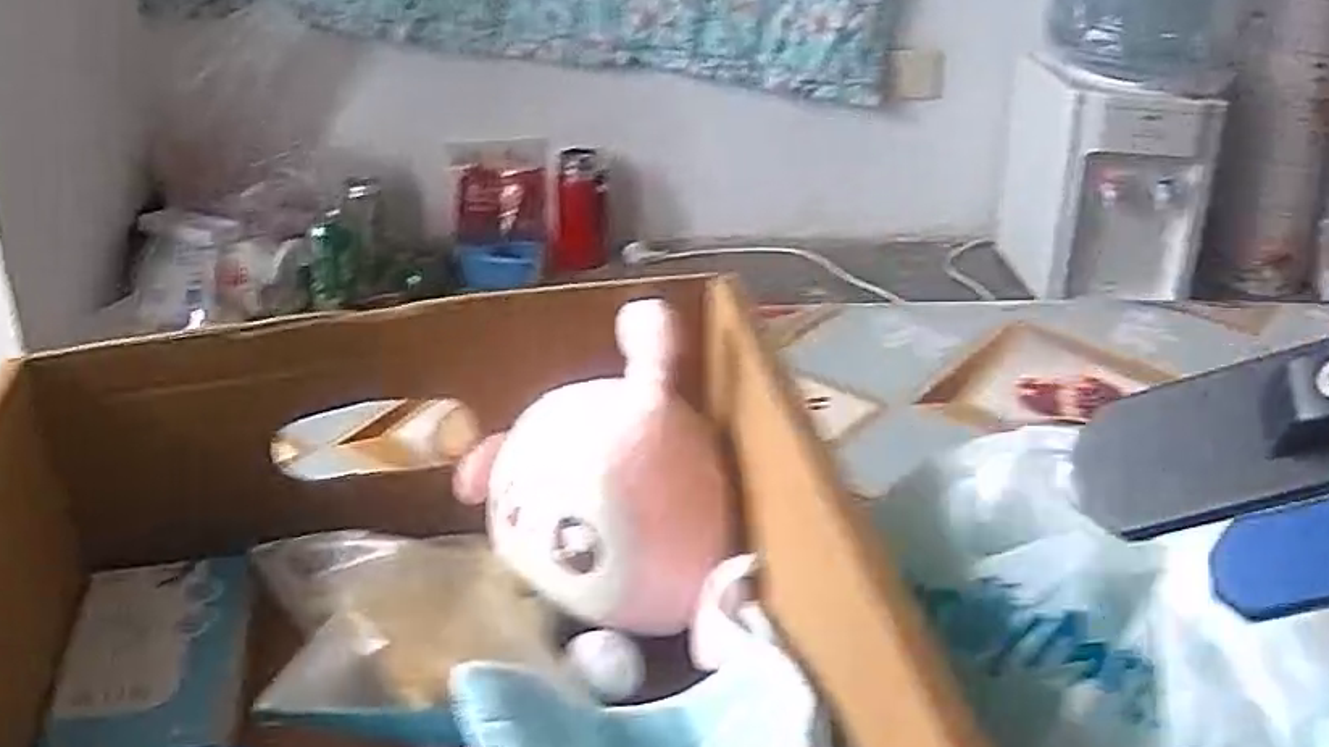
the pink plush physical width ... 8.6 cm
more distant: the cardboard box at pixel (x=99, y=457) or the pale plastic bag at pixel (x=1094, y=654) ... the cardboard box
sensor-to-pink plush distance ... 40.7 cm
